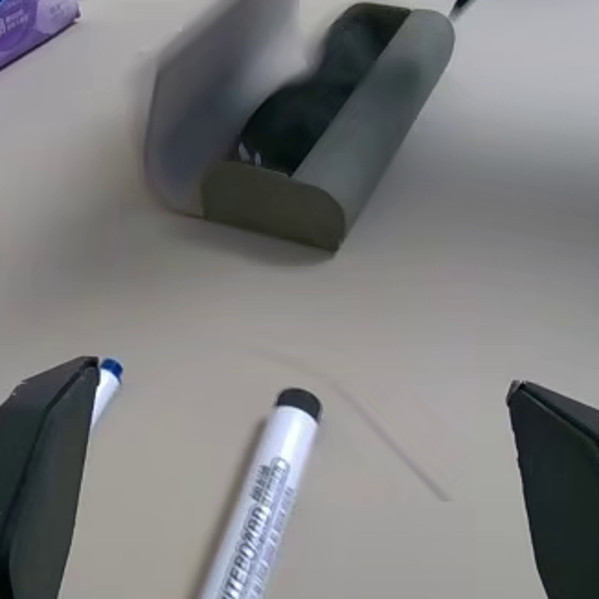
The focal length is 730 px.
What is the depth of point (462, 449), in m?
0.218
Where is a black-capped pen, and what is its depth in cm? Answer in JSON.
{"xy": [250, 548], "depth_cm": 19.1}
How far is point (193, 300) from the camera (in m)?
0.268
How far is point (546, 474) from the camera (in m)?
0.111
